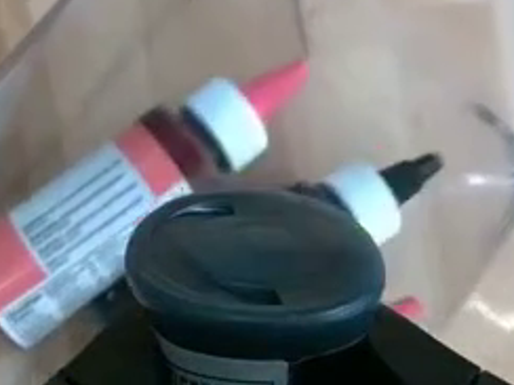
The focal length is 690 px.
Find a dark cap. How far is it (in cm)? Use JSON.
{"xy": [253, 264], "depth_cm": 8.3}
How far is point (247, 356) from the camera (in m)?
0.076
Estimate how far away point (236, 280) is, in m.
0.081
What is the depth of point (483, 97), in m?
0.252
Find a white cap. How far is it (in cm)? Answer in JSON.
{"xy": [357, 184], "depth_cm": 20.8}
